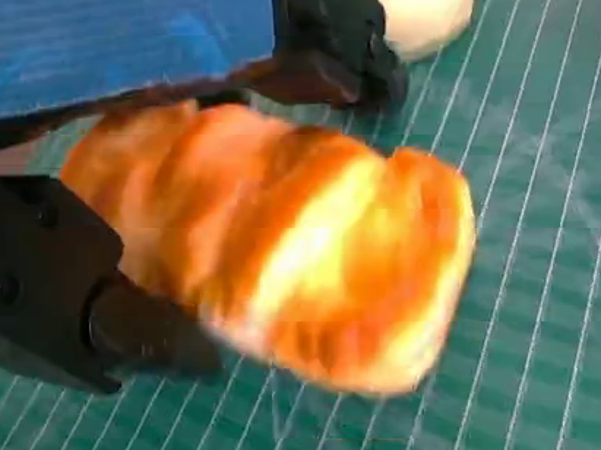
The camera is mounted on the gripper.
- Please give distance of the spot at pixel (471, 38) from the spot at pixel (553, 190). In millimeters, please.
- 64 millimeters
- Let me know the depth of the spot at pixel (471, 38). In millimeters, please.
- 189 millimeters
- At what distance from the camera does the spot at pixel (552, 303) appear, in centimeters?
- 14.0 centimeters
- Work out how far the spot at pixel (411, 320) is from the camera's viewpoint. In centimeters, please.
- 11.3 centimeters
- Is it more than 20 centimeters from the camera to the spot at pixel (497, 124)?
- no
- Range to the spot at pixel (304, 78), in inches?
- 5.3 inches
